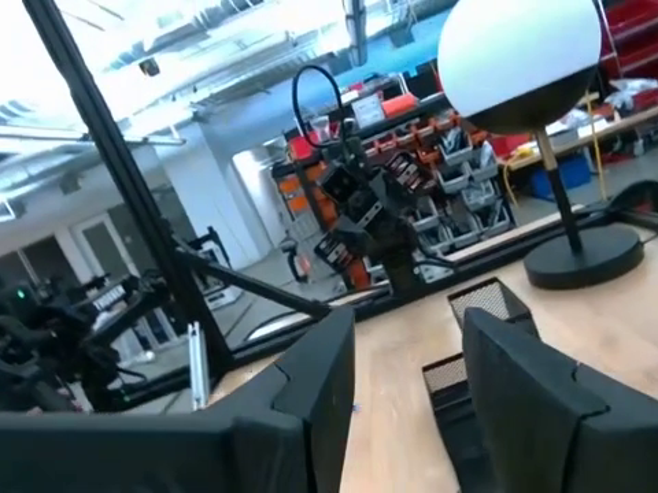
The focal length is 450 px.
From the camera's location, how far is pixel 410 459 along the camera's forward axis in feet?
1.26

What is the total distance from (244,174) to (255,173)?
132mm

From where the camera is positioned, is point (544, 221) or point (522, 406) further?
point (544, 221)

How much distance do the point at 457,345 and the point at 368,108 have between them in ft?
6.20

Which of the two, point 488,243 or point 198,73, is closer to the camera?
point 488,243

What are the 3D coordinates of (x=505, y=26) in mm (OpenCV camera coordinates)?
(202, -252, 490)

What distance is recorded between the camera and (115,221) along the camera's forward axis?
5056 mm

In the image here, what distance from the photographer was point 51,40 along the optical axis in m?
0.71

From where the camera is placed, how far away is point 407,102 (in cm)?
219.8

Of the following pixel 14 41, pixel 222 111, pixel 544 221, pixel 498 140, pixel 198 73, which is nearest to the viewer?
pixel 544 221

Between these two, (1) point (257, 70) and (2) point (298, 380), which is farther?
(1) point (257, 70)

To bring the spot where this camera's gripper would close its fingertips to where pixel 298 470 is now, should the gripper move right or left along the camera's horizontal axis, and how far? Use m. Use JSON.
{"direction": "left", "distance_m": 0.023}

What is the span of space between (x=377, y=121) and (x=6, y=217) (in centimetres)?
465.1

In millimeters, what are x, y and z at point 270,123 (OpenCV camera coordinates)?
(-681, -1463, 5347)

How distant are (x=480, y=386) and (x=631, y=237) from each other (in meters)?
0.58

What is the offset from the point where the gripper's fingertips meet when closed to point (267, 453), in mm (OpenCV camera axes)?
(-25, 1, -65)

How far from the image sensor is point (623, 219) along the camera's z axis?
26.28 inches

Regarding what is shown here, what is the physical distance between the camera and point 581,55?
474mm

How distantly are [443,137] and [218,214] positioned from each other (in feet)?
12.34

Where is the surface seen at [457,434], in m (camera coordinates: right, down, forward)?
(0.114, 0.168, 0.383)

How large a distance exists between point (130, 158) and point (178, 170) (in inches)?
192.86

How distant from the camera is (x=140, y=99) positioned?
4914mm

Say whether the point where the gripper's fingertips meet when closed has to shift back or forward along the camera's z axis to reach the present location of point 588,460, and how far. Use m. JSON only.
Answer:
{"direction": "back", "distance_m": 0.055}

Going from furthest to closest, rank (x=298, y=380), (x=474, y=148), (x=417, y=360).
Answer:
(x=474, y=148) → (x=417, y=360) → (x=298, y=380)

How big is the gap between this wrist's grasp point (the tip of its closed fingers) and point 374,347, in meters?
0.55

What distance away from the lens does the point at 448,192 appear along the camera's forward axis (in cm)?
223.7

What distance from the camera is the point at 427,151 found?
2208 mm
